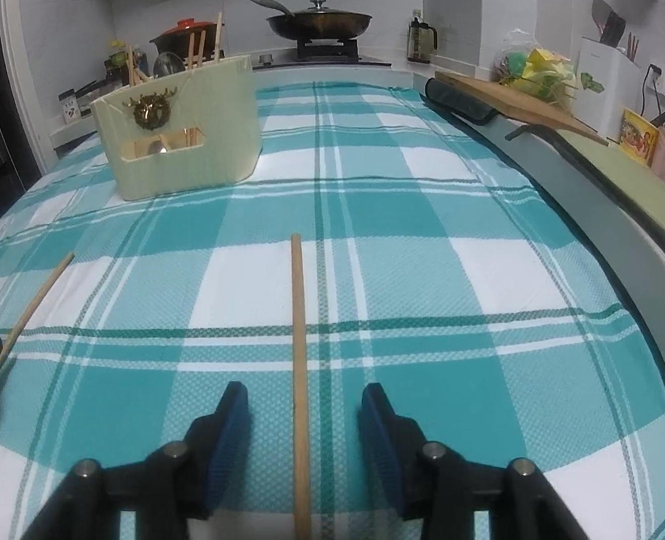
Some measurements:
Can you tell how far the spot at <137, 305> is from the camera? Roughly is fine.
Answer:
Looks like 18 cm.
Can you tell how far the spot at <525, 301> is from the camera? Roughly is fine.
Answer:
Looks like 18 cm.
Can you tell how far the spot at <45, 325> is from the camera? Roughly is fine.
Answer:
Looks like 16 cm.
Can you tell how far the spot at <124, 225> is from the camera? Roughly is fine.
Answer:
Looks like 25 cm.
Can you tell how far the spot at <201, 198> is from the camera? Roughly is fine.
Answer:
Looks like 28 cm.
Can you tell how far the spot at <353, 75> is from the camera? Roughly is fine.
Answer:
Looks like 64 cm.
